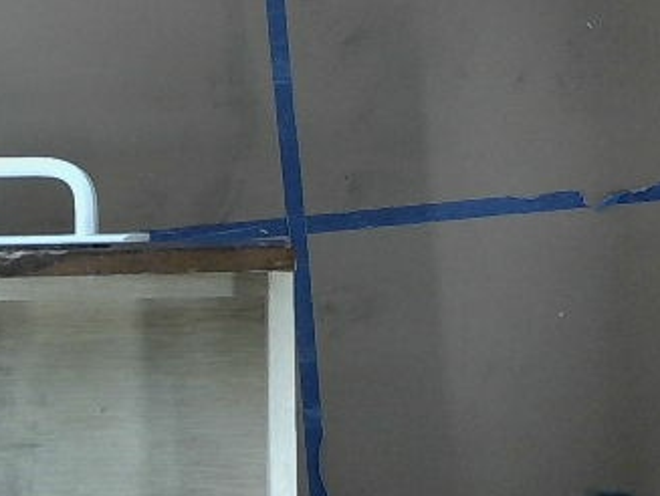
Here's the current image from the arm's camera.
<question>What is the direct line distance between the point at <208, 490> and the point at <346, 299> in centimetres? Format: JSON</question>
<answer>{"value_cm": 15.0}</answer>
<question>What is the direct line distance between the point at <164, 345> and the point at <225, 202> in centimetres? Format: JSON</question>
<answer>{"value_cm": 12.5}</answer>
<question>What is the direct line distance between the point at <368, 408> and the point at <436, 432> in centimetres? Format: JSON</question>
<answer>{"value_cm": 4.0}</answer>
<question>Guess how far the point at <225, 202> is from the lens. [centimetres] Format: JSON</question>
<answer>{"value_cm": 50.0}</answer>
